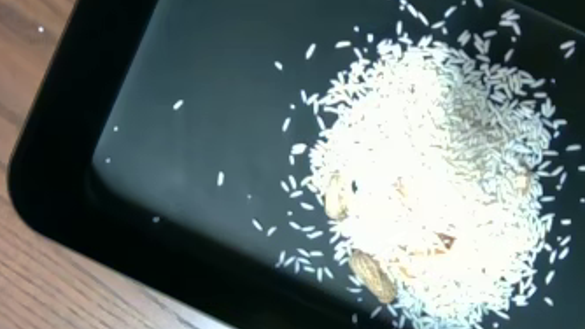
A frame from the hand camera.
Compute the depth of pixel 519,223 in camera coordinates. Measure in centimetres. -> I'd say 24.7 centimetres.
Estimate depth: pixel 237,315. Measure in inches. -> 9.6 inches.
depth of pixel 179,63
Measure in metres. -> Maybe 0.278 metres.
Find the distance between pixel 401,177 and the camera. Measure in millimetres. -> Approximately 255 millimetres.
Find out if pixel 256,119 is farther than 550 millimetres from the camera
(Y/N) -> N.
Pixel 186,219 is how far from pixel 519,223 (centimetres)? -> Somewhere around 15.6 centimetres.
